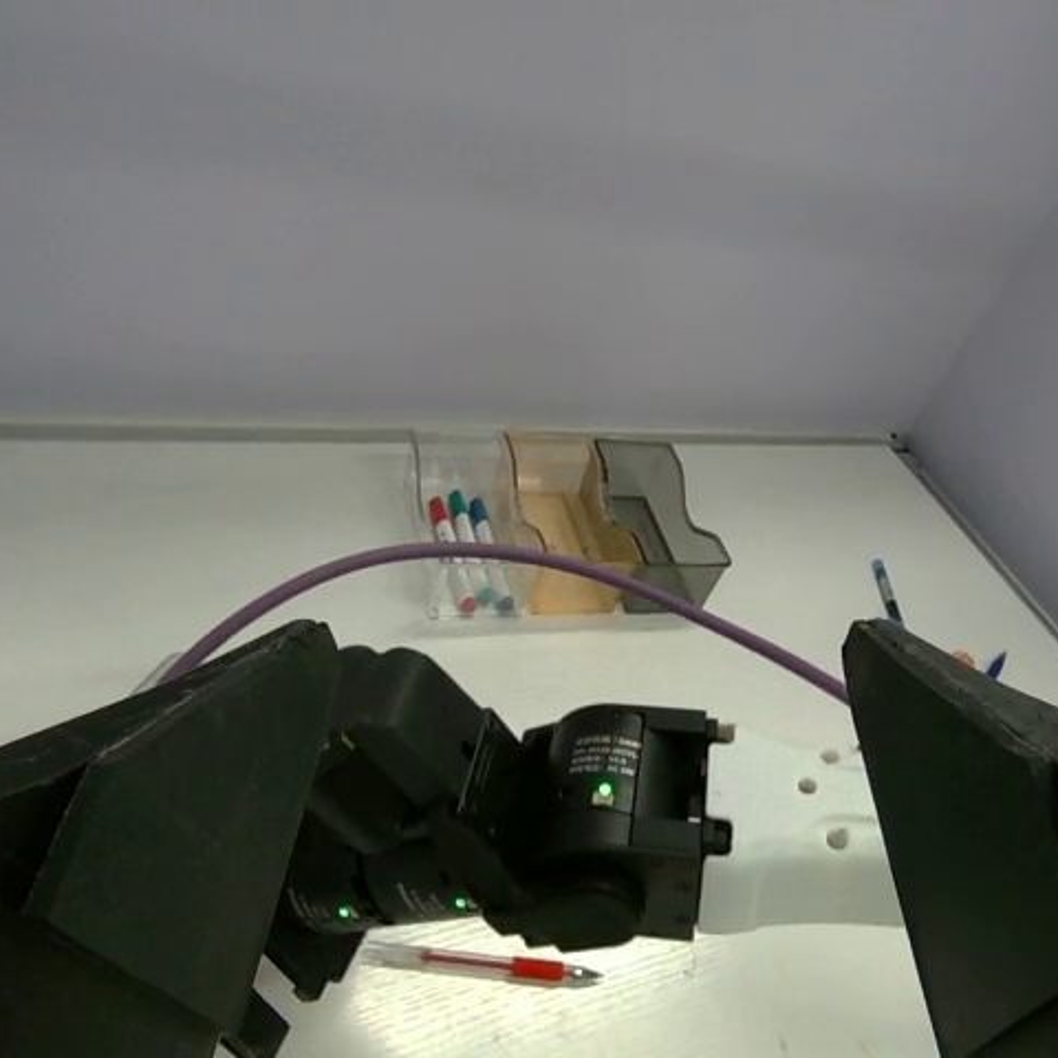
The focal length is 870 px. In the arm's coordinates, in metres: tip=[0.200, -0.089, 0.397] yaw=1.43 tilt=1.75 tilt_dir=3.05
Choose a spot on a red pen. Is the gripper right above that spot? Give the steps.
Red pen: pixel (430, 959)
Where the gripper would land: below the image
Error right in the image ≈ 0.016 m
Error up in the image ≈ 0.106 m
Image right, in the arm's axes = (cos(yaw), sin(yaw)) = (cos(1.43), sin(1.43)) = (0.140, 0.990)
Image up, in the arm's axes = (-sin(yaw), cos(yaw)) = (-0.990, 0.140)
Move = error right · image right + error up · image up = 0.016 · (0.140, 0.990) + 0.106 · (-0.990, 0.140) = (-0.103, 0.031) m
Target = tip + move = (0.200, -0.089) + (-0.103, 0.031) = (0.097, -0.058) m
Length of the move = √((-0.103)² + 0.031²) = 0.108 m
Lined up (within 0.02 m)? 0.108 ≥ 0.02, so no
